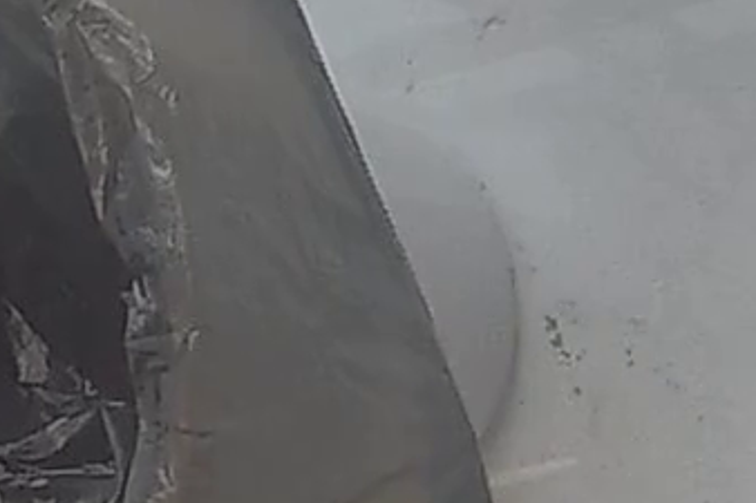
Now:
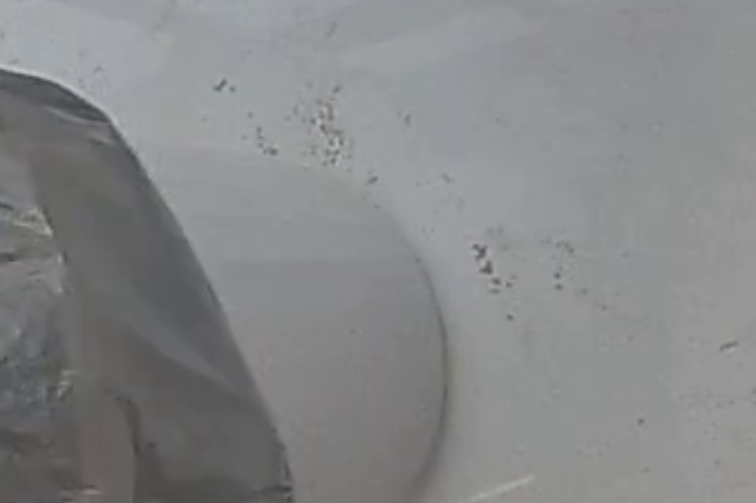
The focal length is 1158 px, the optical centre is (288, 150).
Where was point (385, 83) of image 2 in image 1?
[461, 147]
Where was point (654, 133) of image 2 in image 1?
[734, 212]
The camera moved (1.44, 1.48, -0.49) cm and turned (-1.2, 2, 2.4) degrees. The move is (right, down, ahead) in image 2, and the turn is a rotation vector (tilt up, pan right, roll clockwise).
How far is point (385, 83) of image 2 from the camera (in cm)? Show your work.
Match in image 1: (461, 147)
Lens distortion: small
Without the rotation = (461, 147) rotated by (1.2, -2, -2.4) degrees = (419, 116)
Shift in x = 419 - 385 = 34 px
Pixels from centre = 419 - 288 = 131 px
Depth = (focal length * move right - pixels from centre * move ahead) / shift = (1158 * 1.44 - 131 * (-0.49)) / 34 = (1667.52 - (-64.19)) / 34 = 1731.71 / 34 = 50.9 cm
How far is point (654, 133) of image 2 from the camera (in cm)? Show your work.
Match in image 1: (734, 212)
Lens distortion: too large to triangulate
Depth by eye ≈ 44.5 cm
